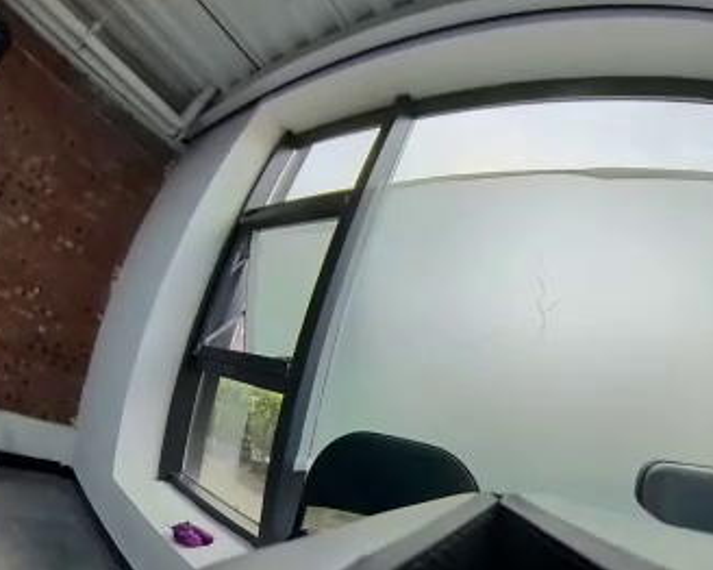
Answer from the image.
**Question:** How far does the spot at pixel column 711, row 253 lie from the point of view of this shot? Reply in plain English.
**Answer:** Looking through the camera, the spot at pixel column 711, row 253 is about 60.3 cm away.

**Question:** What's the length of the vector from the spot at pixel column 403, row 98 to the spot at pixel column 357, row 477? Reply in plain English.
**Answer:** A string stretched from the spot at pixel column 403, row 98 to the spot at pixel column 357, row 477 would measure 172.8 cm.

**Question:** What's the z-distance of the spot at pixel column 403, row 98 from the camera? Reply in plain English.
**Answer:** From the viewpoint of this photo, the spot at pixel column 403, row 98 is 167.4 cm away.

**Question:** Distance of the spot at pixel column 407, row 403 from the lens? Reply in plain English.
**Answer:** Looking through the camera, the spot at pixel column 407, row 403 is about 102.8 cm away.

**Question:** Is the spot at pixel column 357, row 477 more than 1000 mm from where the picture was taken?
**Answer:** No

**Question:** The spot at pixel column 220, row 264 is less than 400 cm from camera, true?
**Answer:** Yes

